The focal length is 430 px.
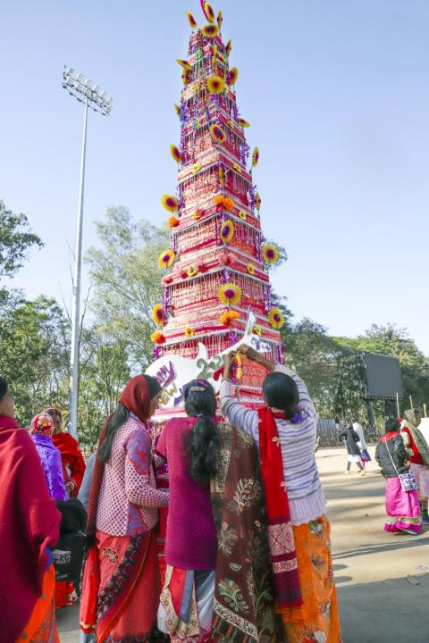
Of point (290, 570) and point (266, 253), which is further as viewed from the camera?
point (266, 253)

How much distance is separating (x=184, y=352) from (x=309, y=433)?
32.1ft

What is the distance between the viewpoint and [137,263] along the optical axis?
76.3 feet

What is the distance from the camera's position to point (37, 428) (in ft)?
12.2

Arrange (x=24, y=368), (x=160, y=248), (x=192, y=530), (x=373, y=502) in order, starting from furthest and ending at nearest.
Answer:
1. (x=160, y=248)
2. (x=24, y=368)
3. (x=373, y=502)
4. (x=192, y=530)

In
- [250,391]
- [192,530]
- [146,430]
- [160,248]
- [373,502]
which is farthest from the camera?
[160,248]

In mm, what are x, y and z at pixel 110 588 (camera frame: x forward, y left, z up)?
(2225, 537, -1382)

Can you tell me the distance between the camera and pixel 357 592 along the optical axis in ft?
11.7

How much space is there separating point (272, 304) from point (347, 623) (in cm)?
1145

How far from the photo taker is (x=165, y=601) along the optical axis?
81.7 inches

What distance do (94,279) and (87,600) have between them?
22.7 m

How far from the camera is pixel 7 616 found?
1.61 meters

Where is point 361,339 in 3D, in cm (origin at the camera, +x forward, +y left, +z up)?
(4119, -1405, -175)

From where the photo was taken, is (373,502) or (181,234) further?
(181,234)

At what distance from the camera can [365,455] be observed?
12.8 meters

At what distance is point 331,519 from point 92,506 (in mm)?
5901

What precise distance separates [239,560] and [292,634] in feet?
1.94

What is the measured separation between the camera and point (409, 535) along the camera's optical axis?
5703 mm

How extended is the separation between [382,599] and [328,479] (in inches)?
371

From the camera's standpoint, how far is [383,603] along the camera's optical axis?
10.7ft

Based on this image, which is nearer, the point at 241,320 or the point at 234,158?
the point at 241,320

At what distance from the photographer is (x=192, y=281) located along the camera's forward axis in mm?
12594

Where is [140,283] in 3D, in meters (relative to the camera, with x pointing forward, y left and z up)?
(23.53, 4.03, 2.07)
